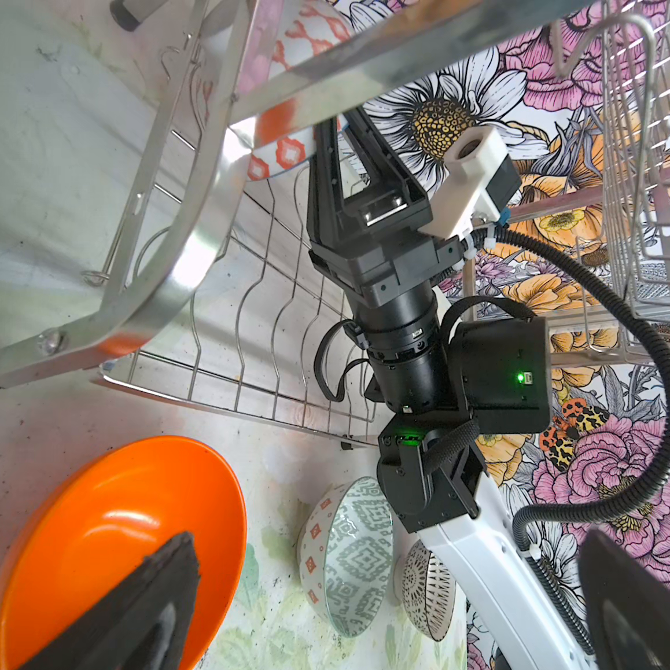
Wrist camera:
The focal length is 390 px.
- left or right from the jaws to the plain orange bowl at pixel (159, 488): left
- fingertips to the plain orange bowl along approach axis: 98 mm
- the dish rack at pixel (124, 348) offset from gripper (L/R): 89 mm left
